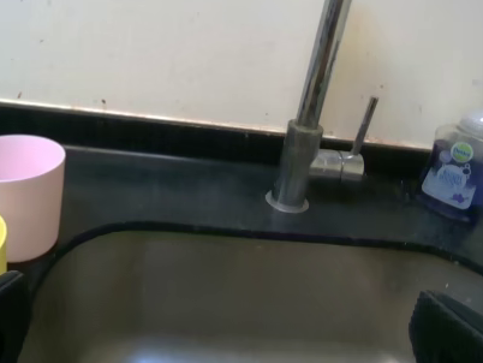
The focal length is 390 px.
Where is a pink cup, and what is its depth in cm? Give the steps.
Pixel: (7, 167)
Edge pixels: (8, 136), (8, 260)
Span in pixels = 260 - 136 = 124 px
Real span ≈ 9.8 cm
Distance from the camera = focal length × real span / span in pixels = 390 × 9.8 / 124 = 30.8 cm
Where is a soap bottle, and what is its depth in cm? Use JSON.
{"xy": [471, 153], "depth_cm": 42.2}
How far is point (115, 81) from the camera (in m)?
0.464
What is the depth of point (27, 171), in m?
0.323
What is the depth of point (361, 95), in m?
0.480
